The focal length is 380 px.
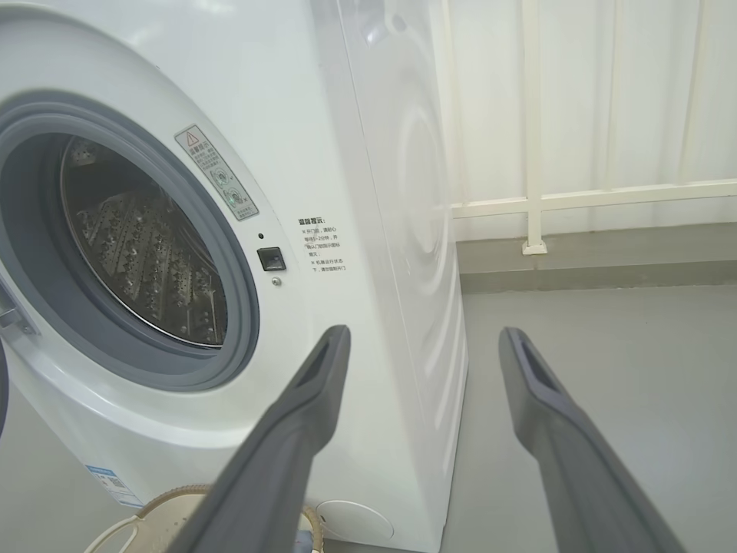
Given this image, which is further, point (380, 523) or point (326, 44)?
point (380, 523)

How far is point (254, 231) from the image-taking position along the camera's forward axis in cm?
34.0

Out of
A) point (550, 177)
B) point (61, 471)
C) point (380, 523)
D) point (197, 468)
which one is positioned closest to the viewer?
point (380, 523)

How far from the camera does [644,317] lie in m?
0.789

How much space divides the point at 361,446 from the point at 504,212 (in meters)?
0.792

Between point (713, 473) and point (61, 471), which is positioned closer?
point (713, 473)

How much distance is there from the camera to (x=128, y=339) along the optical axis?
1.749 ft

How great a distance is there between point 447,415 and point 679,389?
448 millimetres

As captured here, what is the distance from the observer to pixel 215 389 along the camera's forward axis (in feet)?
1.555

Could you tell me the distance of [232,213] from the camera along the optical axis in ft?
1.110

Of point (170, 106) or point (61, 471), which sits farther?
point (61, 471)

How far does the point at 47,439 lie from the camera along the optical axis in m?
0.887

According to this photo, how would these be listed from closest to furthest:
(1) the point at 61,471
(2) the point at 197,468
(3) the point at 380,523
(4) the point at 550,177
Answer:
(3) the point at 380,523 < (2) the point at 197,468 < (1) the point at 61,471 < (4) the point at 550,177

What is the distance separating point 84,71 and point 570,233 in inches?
45.00

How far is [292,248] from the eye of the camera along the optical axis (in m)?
0.312

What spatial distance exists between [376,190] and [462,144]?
2.530 ft

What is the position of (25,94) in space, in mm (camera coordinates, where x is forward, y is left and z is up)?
(342, 296, 157)

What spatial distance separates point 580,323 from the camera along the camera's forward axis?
83.3cm

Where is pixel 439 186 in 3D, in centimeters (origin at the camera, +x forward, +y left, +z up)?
(56.3, -10.9, 13.7)

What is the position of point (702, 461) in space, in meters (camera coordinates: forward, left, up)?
(0.495, -0.502, -0.281)

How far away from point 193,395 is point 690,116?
1173mm

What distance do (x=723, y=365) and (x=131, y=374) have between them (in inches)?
38.84

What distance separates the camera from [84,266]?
1.780 ft
